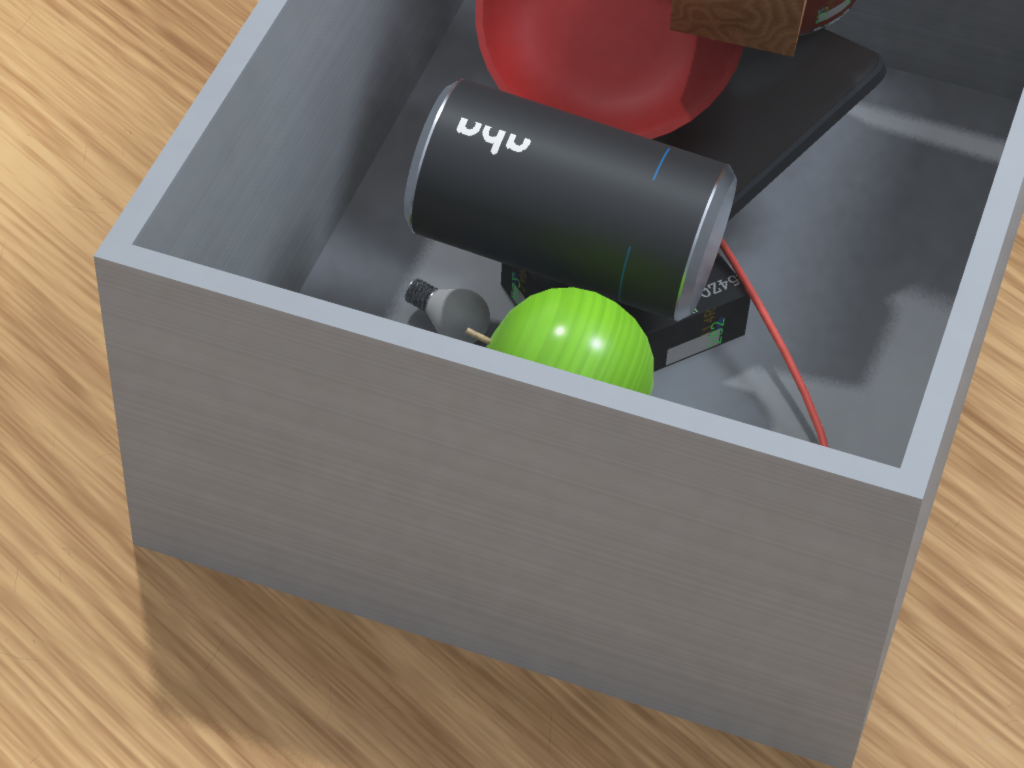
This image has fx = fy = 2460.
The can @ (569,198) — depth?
37.9 inches
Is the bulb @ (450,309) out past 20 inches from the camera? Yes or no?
yes
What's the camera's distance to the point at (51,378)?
41.4 inches
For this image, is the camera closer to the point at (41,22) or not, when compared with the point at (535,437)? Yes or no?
no
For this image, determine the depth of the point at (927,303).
43.1 inches
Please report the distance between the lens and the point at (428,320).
42.4 inches
